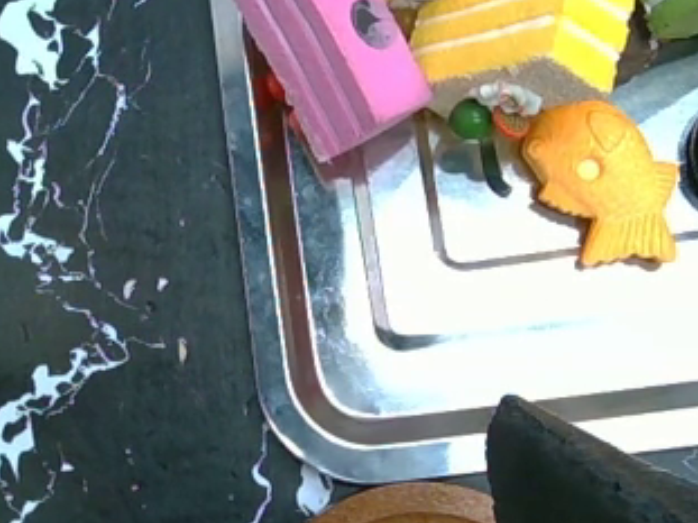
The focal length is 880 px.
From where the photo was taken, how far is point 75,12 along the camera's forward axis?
0.32 meters

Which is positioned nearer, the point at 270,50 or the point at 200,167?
the point at 270,50

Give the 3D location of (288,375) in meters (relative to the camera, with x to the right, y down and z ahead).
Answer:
(-0.020, 0.038, 0.289)

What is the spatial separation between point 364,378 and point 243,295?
0.05 meters

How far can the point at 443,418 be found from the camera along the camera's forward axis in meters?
0.29

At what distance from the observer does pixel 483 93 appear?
10.71 inches

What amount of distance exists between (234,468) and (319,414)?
1.33 inches

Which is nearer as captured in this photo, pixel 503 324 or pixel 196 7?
pixel 503 324

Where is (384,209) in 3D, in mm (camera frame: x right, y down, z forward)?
(11, -17, 304)

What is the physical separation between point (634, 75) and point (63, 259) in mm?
201

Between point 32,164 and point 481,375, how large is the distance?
0.570 ft

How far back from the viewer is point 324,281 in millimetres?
299

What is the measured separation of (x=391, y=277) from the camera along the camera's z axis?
300mm

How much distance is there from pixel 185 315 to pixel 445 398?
0.300 ft

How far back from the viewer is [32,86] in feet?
1.03

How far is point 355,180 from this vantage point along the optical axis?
1.004 ft

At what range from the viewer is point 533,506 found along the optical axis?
12.8cm

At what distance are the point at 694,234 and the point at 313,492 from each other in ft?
0.49

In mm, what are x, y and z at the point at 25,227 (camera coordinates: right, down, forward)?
(-115, -12, 305)

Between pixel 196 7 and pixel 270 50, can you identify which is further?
pixel 196 7

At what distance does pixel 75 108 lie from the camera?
31.3 cm
